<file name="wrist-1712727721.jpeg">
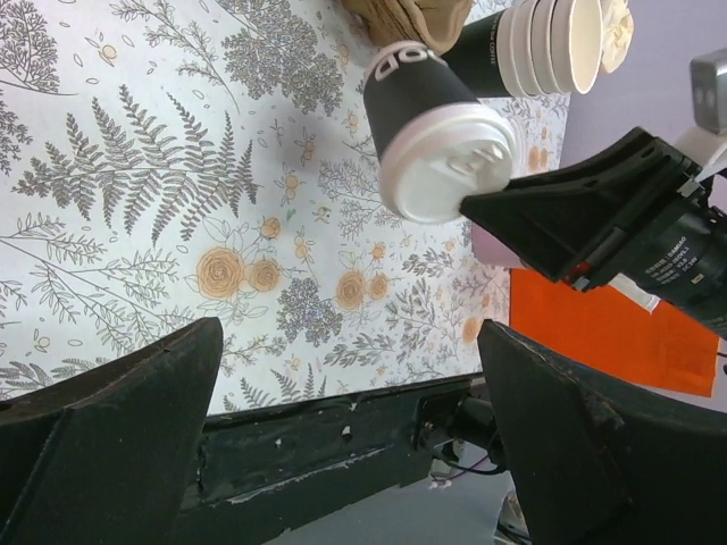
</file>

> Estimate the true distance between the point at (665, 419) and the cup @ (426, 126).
21.2 centimetres
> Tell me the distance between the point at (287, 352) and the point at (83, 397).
32.4 centimetres
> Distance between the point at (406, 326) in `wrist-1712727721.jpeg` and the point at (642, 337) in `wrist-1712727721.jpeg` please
34.5 centimetres
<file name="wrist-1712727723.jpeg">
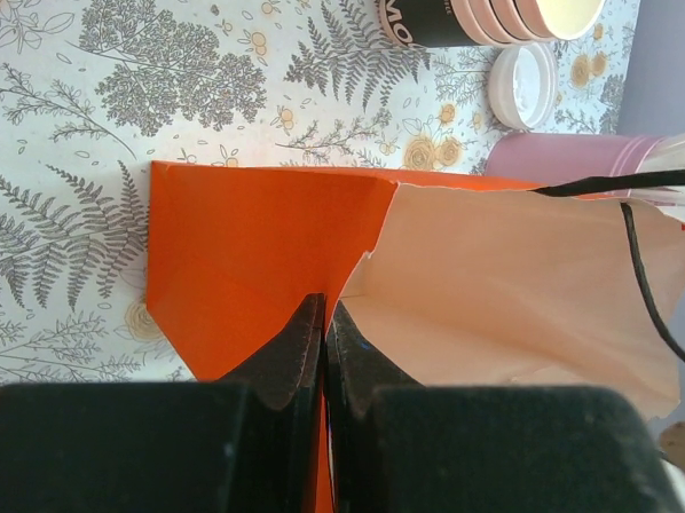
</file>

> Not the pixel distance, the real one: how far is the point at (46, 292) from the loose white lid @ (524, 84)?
48.5 centimetres
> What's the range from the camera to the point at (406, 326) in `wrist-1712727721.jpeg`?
52.4 centimetres
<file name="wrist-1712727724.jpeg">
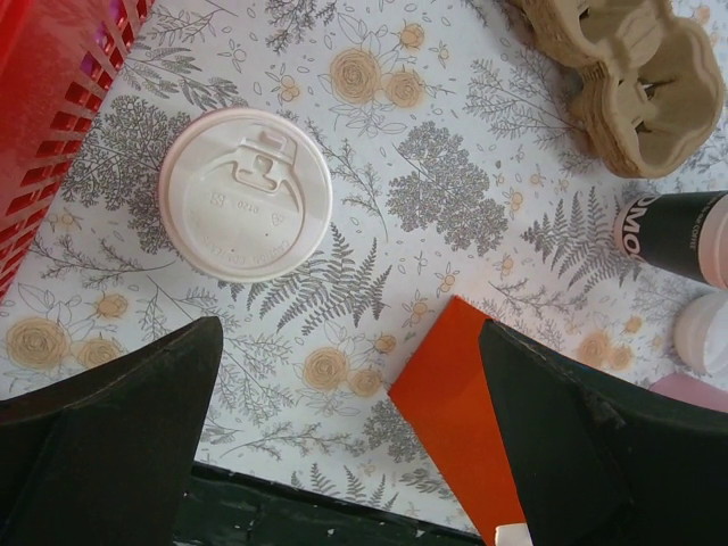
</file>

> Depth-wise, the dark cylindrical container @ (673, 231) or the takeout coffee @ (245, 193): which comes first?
the takeout coffee
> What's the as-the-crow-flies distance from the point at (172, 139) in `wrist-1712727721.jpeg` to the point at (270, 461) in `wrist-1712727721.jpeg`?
28.7 centimetres
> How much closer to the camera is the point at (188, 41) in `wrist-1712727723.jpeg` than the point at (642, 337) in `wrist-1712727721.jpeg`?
29.4 centimetres
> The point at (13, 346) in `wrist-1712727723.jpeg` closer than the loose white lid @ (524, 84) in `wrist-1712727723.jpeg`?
yes
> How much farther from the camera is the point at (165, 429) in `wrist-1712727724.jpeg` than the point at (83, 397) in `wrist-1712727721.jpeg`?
2.8 centimetres
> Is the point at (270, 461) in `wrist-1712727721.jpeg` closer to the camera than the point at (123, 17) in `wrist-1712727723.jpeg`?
no
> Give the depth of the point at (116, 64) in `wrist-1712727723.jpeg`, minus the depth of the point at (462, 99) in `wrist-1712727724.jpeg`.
-7.5 centimetres
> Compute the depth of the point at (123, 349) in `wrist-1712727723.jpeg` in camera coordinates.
33.7 centimetres
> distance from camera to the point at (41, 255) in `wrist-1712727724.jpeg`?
30.4 centimetres
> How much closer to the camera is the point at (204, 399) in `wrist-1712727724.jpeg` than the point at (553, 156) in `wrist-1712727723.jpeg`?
31.9 centimetres
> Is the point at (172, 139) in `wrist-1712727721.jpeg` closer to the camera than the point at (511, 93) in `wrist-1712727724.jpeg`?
yes
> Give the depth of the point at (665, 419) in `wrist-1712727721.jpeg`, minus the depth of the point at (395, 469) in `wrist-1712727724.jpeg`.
-36.2 centimetres
